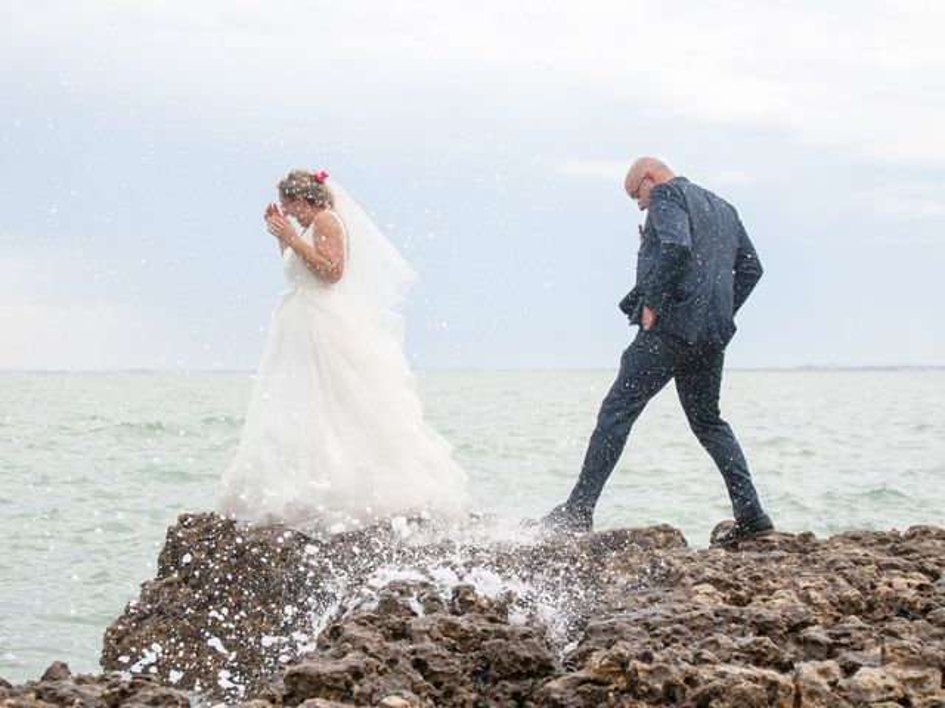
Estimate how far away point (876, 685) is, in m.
4.090
